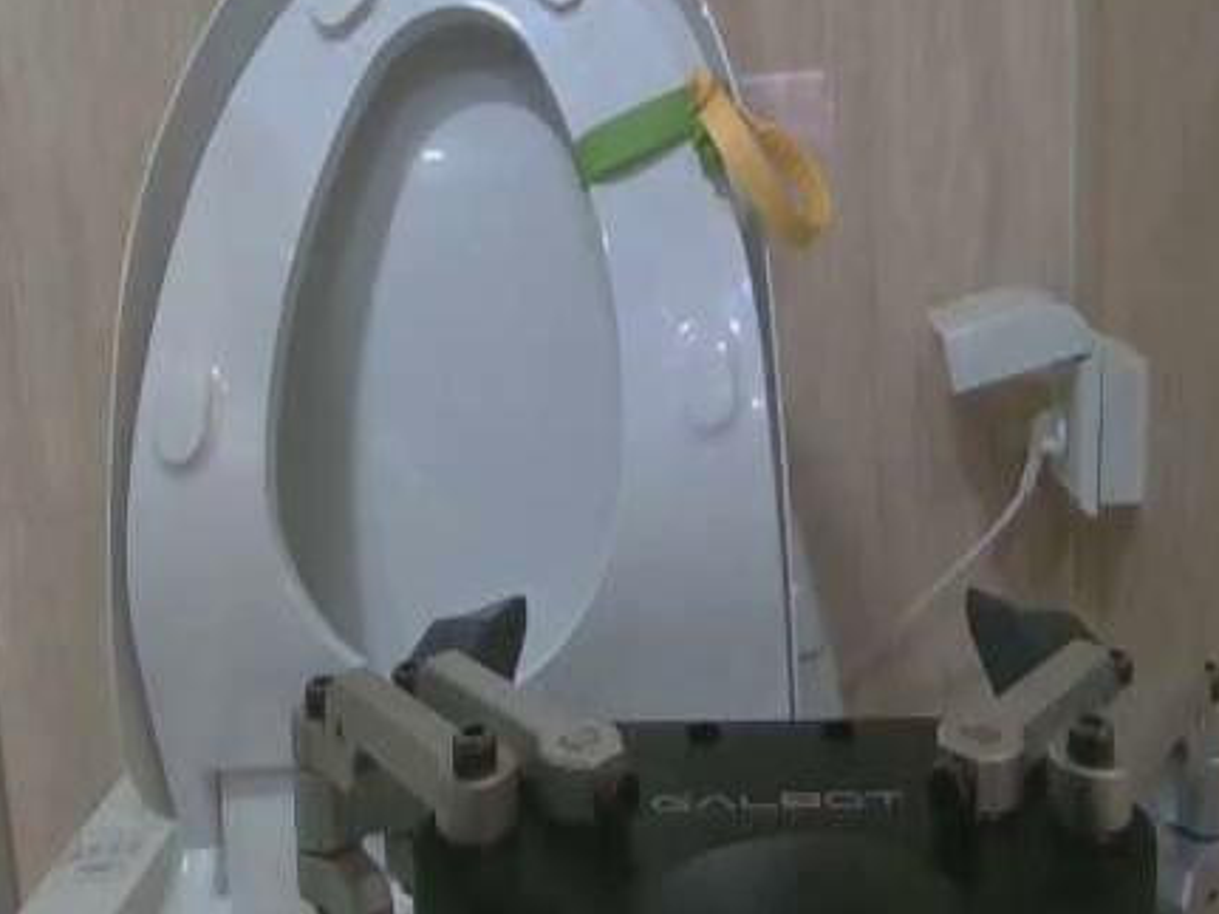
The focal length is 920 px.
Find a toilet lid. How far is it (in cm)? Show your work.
Pixel: (434, 377)
Endpoints: (121, 342), (761, 291)
Apparent size = sqrt((761 - 121)**2 + (342 - 291)**2) = 642 px
True size ~ 38.5 cm
Depth = focal length * true size / apparent size = 920 * 38.5 / 642 = 55.2 cm
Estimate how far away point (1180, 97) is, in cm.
65.5
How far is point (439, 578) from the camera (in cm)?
57.6
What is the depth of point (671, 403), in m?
0.505
